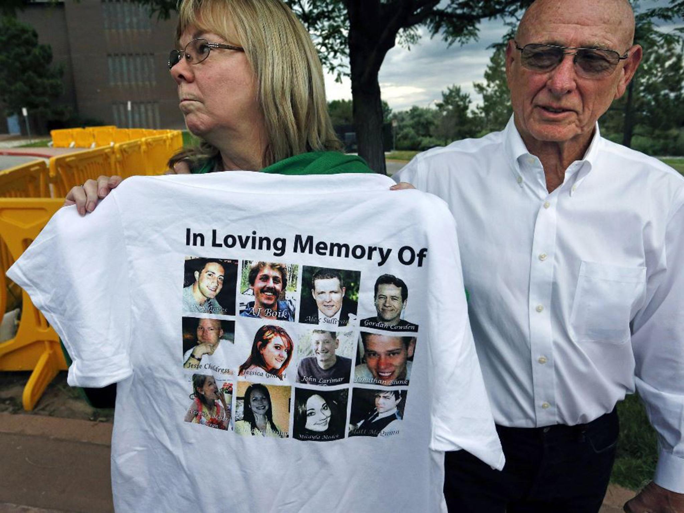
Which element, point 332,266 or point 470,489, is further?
point 470,489

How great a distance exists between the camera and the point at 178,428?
1550 millimetres

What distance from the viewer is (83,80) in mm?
52312

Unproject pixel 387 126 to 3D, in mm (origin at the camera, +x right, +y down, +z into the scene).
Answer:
(840, -2391, 9789)

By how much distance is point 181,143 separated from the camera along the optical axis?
18.8 metres

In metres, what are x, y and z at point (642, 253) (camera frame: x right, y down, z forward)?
(0.91, -0.01, 1.61)

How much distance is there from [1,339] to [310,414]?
4.00m

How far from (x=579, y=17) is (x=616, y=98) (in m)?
0.36

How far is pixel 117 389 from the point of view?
5.19 ft

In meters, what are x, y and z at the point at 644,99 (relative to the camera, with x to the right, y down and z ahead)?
(2.84, -1.48, 4.99)

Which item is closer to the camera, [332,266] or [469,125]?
[332,266]

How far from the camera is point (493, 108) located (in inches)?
267

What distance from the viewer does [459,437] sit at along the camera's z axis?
1.35 metres

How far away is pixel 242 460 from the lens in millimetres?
1501

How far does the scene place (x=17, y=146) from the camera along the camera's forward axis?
118ft

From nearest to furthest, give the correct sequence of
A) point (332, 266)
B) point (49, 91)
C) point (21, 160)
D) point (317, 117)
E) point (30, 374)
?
point (332, 266) → point (317, 117) → point (30, 374) → point (21, 160) → point (49, 91)

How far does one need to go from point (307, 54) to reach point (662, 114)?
475 cm

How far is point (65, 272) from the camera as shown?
1.46 metres

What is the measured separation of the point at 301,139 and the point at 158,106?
56007mm

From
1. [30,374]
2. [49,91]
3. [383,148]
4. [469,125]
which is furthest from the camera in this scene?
[49,91]

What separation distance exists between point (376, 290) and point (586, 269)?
680 millimetres

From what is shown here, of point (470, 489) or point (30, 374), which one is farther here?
point (30, 374)

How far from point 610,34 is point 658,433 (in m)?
1.29
